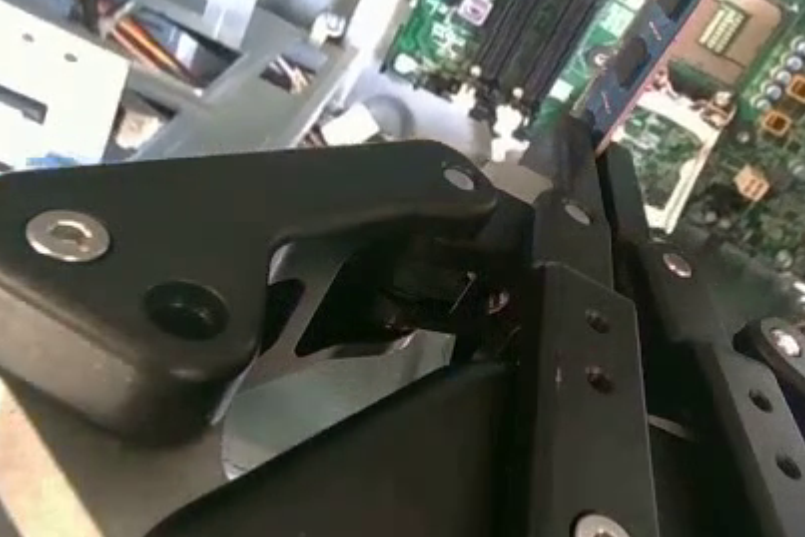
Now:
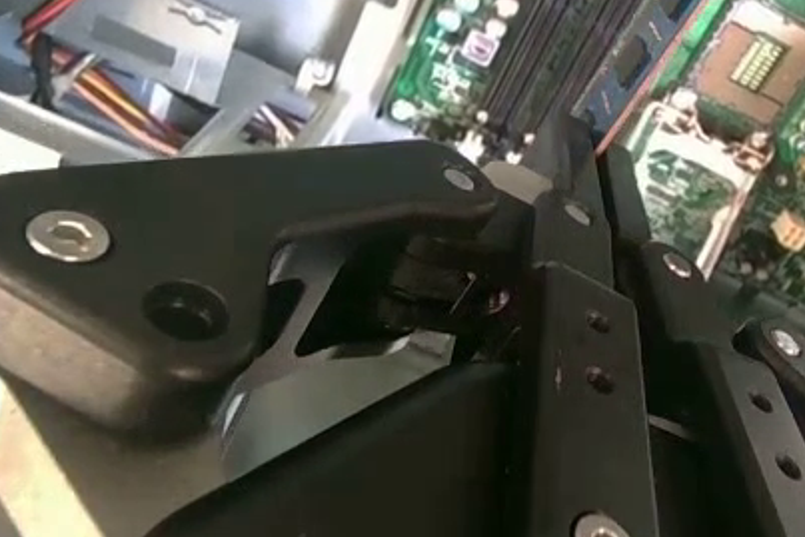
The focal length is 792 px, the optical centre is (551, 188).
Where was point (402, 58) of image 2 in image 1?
[405, 18]
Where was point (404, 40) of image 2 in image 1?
[407, 2]
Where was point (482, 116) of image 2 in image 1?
[475, 71]
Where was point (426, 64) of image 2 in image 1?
[426, 23]
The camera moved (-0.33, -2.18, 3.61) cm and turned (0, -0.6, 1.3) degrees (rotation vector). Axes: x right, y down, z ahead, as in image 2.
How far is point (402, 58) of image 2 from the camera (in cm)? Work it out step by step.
Same point in image 1: (405, 18)
Lens distortion: small
With the camera's turn undone = (405, 18) rotated by (0, 0.6, -1.3) degrees = (410, 22)
Shift in y = 22 - 58 = -36 px
Pixels from centre = 22 - 188 = -166 px
Depth = (focal length * move down - pixels from centre * move ahead) / shift = (792 * (-2.18) - (-166) * 3.61) / (-36) = (-1726.56 - (-599.26)) / (-36) = -1127.3 / (-36) = 31.3 cm
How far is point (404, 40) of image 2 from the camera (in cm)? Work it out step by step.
Same point in image 1: (407, 2)
Lens distortion: small
With the camera's turn undone = (407, 2) rotated by (0, 0.6, -1.3) degrees = (411, 6)
Shift in y = 6 - 40 = -34 px
Pixels from centre = 6 - 188 = -182 px
Depth = (focal length * move down - pixels from centre * move ahead) / shift = (792 * (-2.18) - (-182) * 3.61) / (-34) = (-1726.56 - (-657.02)) / (-34) = -1069.54 / (-34) = 31.5 cm
